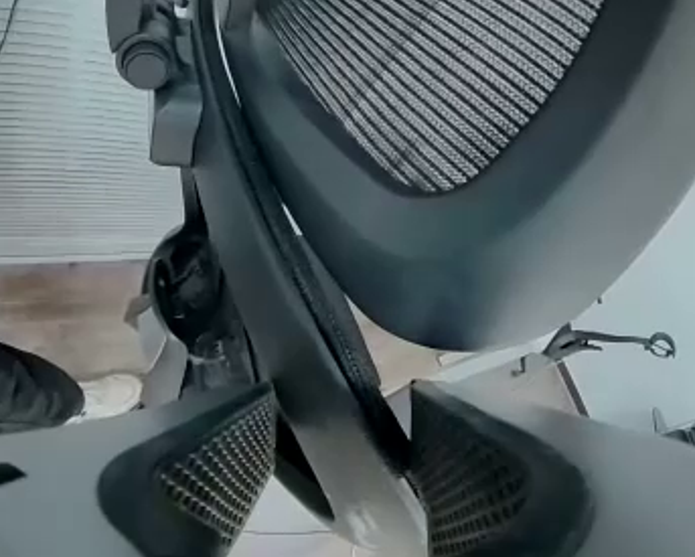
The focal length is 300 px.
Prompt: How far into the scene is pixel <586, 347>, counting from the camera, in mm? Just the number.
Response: 1712

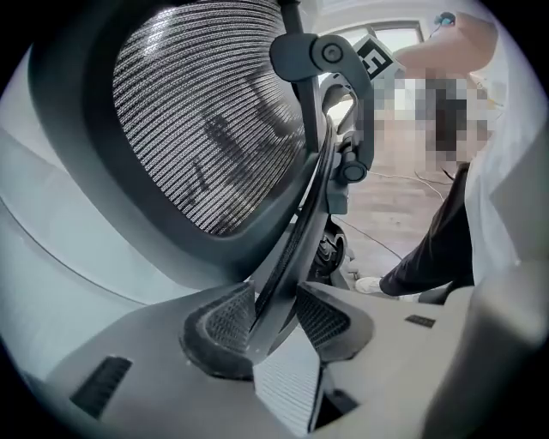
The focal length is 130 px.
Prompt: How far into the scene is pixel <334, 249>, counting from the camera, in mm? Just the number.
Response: 366

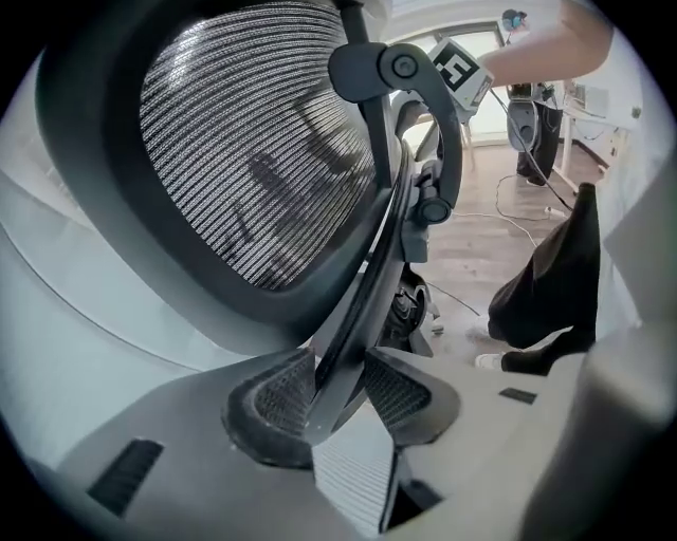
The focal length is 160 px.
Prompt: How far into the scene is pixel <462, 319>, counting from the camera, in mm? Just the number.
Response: 836

